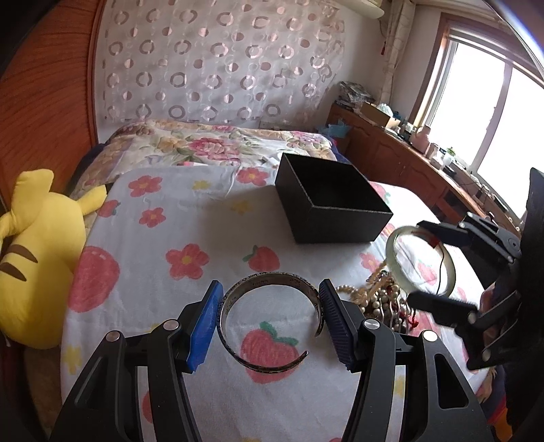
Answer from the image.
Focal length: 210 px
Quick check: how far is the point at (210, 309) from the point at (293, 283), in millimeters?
54

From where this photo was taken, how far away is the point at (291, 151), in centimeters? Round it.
114

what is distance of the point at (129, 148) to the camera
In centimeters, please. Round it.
75

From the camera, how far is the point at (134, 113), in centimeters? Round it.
141

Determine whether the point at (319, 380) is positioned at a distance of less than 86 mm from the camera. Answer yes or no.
No.

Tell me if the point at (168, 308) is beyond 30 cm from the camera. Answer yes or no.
No.

